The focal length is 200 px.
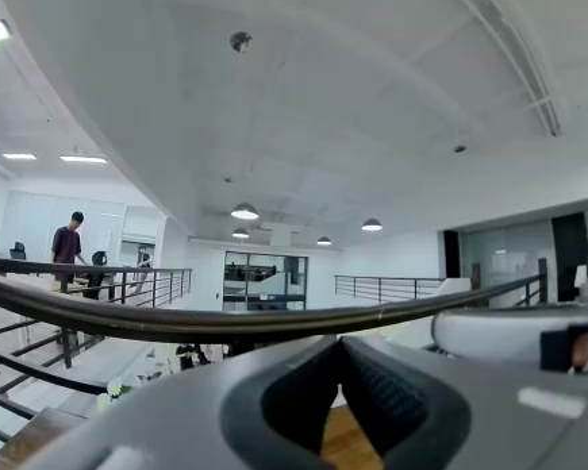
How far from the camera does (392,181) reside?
429.0 cm

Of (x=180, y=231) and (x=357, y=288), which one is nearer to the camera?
(x=180, y=231)

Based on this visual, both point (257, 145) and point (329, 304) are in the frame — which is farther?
point (329, 304)

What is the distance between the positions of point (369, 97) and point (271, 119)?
148.9cm

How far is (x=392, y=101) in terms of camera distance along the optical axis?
7.713 feet

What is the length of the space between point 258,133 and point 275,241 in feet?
12.975

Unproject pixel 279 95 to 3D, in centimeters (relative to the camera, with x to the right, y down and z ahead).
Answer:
(-25.8, -188.5, 246.9)

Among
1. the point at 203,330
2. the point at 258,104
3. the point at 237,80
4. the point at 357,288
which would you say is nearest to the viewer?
the point at 203,330

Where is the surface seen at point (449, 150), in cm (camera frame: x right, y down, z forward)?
(292.3, -166.4, 303.7)

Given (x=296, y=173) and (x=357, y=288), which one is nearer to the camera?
(x=296, y=173)

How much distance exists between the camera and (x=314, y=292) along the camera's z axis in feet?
22.164

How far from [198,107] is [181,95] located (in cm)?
29.3

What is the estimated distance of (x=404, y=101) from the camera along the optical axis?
2303 mm

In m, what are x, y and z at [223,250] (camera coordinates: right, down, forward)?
(-2.340, 0.512, 6.763)

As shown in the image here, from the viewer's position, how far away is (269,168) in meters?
4.138

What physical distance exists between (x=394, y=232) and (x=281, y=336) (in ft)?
17.409

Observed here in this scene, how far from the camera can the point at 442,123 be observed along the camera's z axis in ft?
8.181

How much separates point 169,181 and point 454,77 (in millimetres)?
4593

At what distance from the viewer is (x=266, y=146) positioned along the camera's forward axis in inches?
138.62

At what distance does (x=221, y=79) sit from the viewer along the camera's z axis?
86.91 inches

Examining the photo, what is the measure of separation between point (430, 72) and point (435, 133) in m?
1.246

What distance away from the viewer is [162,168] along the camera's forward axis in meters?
2.918

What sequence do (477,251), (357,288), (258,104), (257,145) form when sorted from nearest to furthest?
(258,104) → (257,145) → (477,251) → (357,288)
